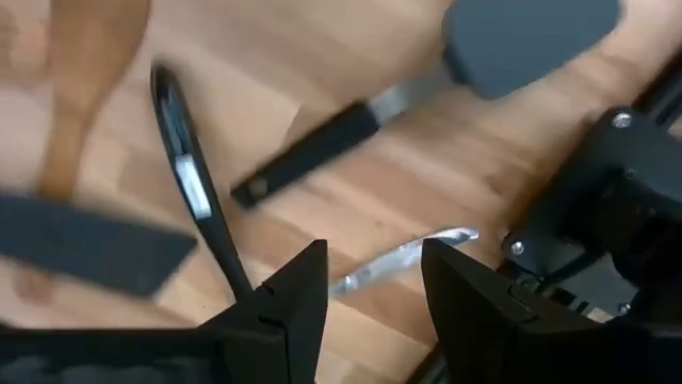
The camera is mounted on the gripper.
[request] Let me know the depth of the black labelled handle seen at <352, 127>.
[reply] 9.5 inches
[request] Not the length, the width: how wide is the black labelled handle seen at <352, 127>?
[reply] 0.9 inches
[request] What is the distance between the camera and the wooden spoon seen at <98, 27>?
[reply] 9.1 inches
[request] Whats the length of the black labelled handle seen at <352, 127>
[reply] 4.8 inches
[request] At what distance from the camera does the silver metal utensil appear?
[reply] 10.8 inches
